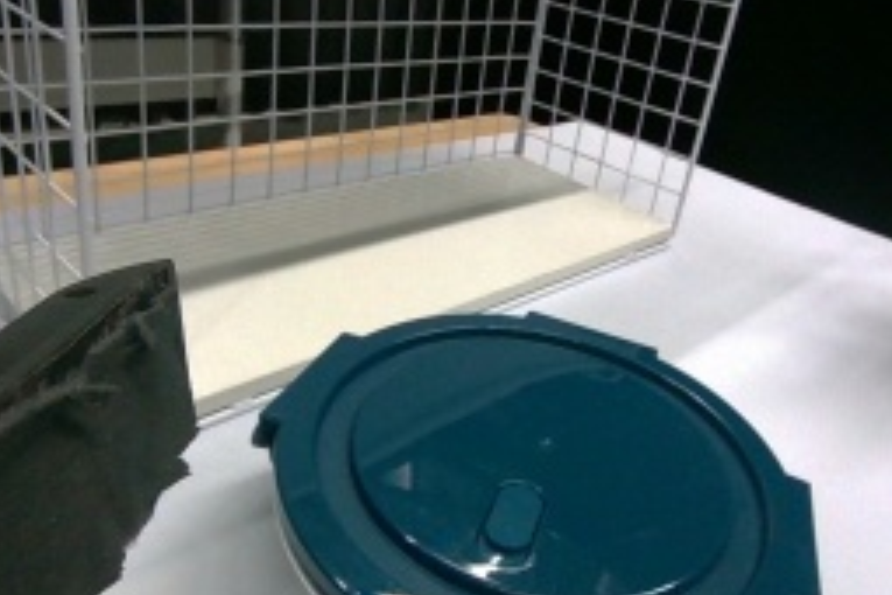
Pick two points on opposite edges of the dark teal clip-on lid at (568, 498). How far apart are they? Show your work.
Actual span ≈ 14.6 cm
Edge pixels: (282, 504), (807, 494)
Apparent span = √((807 - 282)² + (504 - 494)²) = 525 px
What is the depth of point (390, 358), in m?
0.25
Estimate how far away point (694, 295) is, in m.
0.48
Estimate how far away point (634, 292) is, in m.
0.47
